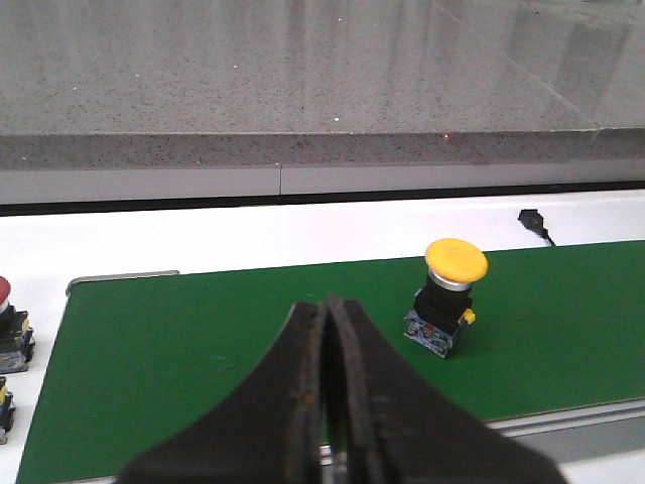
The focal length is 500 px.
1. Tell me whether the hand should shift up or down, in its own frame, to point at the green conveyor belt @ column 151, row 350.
down
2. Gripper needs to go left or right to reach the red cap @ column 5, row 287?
left
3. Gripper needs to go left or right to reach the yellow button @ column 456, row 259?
right
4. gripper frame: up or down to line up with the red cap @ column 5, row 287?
down
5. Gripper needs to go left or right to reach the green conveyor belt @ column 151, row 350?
left
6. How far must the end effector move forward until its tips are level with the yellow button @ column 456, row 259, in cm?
19.0 centimeters
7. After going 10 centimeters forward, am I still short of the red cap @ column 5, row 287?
yep
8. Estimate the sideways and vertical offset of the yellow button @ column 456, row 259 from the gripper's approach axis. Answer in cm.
right 8.7 centimeters and down 6.2 centimeters
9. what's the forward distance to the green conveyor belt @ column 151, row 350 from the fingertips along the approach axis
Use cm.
18.3 centimeters
